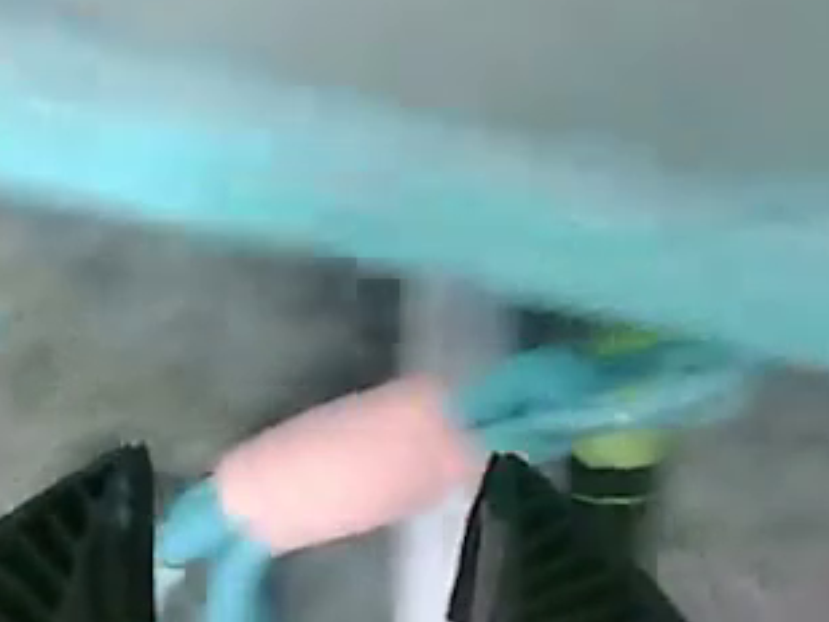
Question: Check whether the width of the small pink eraser seen at (368,459) is under 4 cm.
Answer: yes

Question: How long is the small pink eraser seen at (368,459), as best you can tell? Reply in plain English.
Answer: Looks like 3.2 cm.

Question: The small pink eraser seen at (368,459) is how far from the camera? Reply in plain English.
Answer: The small pink eraser seen at (368,459) sits about 14.7 cm away.

